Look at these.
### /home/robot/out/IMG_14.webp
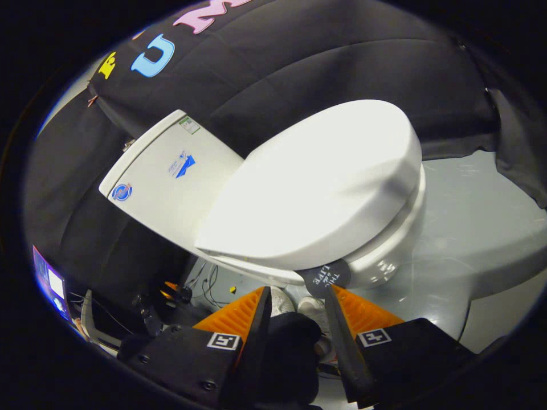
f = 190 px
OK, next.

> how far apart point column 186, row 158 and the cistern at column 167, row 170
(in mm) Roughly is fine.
65
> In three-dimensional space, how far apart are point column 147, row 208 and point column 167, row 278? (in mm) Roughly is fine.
982
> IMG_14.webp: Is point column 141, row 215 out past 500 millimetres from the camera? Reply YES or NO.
NO
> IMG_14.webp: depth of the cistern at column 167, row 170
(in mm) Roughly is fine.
406
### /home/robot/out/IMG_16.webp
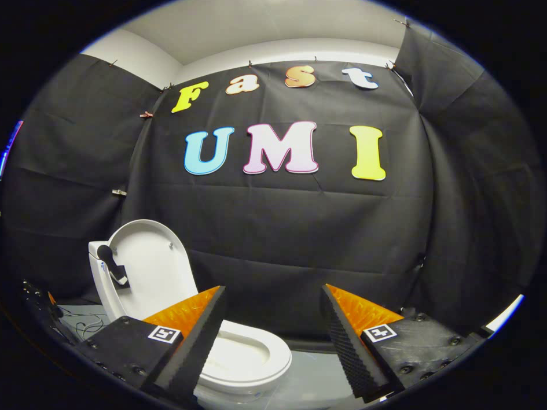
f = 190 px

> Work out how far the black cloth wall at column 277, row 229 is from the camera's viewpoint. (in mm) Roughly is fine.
816
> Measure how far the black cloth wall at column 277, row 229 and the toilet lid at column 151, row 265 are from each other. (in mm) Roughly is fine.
533
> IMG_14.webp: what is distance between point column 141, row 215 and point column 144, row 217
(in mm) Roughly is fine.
8
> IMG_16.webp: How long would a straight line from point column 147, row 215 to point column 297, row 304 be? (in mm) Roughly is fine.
1091
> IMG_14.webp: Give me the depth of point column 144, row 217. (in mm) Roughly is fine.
363
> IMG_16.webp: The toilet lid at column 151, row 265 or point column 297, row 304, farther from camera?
point column 297, row 304
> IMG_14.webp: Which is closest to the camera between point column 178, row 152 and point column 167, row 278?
point column 178, row 152
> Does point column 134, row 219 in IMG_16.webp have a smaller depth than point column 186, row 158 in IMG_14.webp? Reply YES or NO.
NO
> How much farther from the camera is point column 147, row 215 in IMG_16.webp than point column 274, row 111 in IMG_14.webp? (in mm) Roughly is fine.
434
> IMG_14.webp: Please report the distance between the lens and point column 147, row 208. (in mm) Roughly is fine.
369
